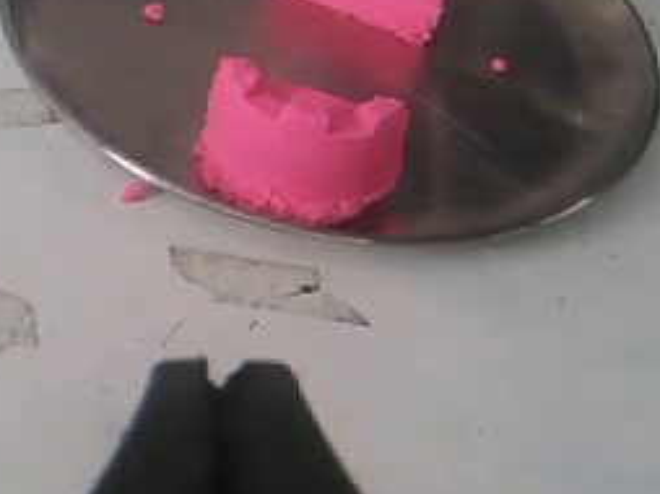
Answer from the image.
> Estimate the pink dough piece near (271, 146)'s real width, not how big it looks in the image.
4.4 centimeters.
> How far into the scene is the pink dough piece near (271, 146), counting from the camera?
41.5 centimeters.
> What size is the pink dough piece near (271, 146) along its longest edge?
6.7 centimeters.
